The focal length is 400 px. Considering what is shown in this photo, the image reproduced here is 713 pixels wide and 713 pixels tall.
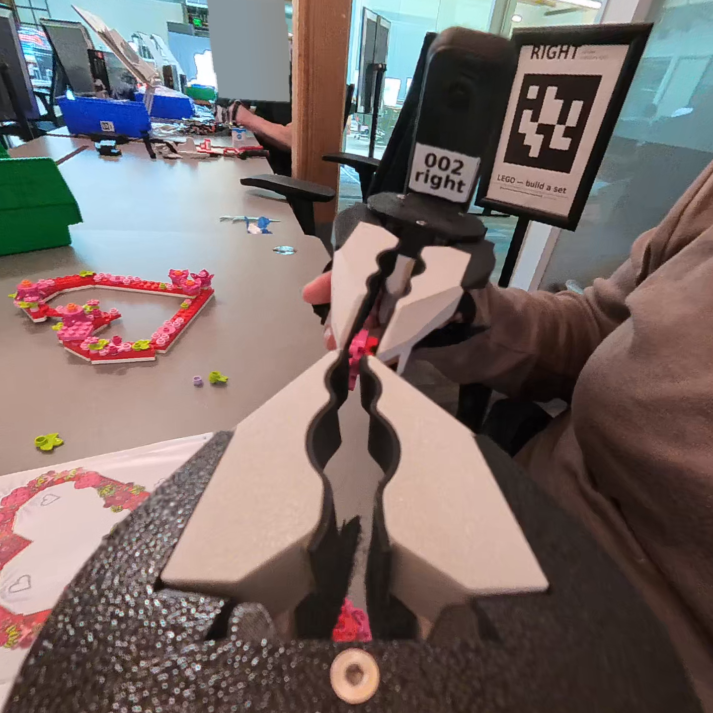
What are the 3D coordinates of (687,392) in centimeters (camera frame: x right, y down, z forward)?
(17.2, 2.1, 20.8)

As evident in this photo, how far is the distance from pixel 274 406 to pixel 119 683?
6.4cm

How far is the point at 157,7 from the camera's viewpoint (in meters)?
5.031

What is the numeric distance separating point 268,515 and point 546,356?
0.328 metres

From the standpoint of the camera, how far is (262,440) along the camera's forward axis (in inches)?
3.60

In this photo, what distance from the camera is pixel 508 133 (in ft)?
2.960

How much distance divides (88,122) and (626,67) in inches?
66.80

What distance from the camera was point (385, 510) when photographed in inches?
2.89

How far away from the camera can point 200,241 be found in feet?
1.999

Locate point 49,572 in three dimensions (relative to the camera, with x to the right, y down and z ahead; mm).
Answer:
(-146, 105, 178)

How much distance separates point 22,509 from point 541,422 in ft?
1.399

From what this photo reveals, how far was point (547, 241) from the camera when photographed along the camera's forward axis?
2.198m

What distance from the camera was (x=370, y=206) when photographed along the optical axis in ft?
0.809

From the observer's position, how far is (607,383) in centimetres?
25.0

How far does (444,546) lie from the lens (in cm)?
6.6

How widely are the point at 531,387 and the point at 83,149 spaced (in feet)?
5.153

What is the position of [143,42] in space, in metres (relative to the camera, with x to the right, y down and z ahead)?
(-1.882, -2.721, 3.858)
